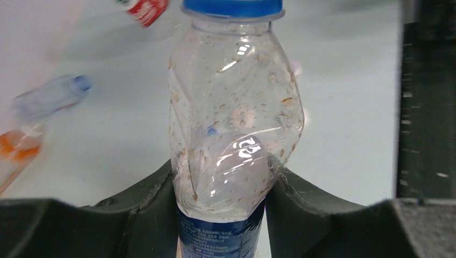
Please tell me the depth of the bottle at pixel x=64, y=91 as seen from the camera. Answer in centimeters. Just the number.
44.4

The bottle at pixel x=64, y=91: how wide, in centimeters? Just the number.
5.3

